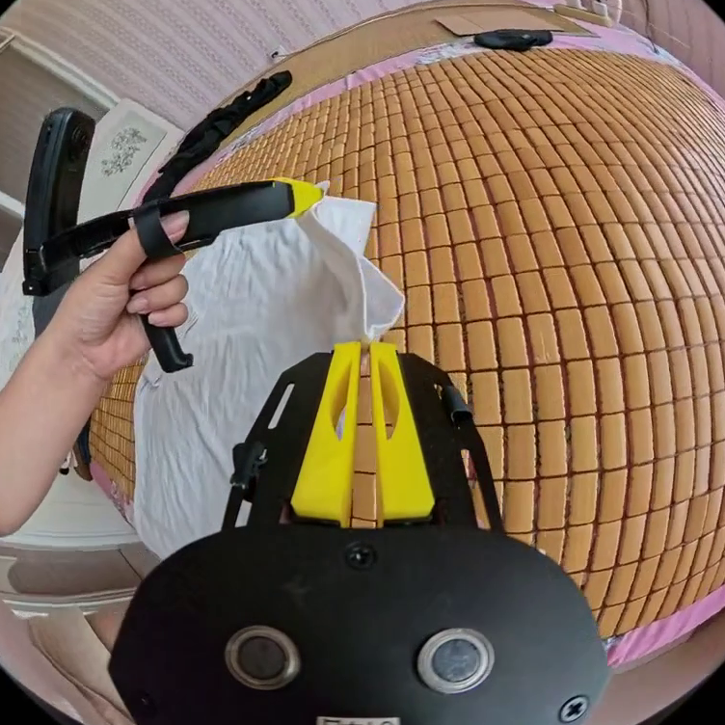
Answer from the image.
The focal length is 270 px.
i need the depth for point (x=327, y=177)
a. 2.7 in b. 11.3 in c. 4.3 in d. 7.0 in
b
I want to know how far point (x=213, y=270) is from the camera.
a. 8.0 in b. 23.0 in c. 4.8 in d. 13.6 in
d
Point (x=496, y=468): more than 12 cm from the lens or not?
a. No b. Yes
b
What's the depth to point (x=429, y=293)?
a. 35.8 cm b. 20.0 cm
b
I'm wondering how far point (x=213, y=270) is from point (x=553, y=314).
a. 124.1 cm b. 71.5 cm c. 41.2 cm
c
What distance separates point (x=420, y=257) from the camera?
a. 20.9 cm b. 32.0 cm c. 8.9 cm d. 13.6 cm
a
